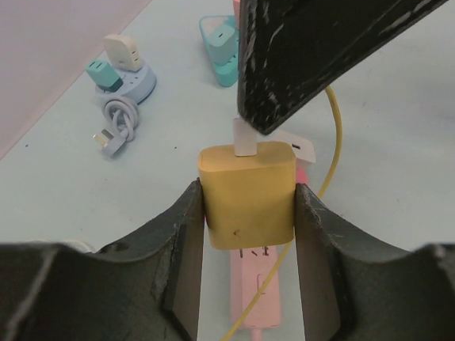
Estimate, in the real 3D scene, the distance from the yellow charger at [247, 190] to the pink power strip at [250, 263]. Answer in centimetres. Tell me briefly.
20.0 cm or so.
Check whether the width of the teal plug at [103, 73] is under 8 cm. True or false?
true
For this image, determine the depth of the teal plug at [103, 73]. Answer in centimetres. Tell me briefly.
Roughly 48.4 cm.
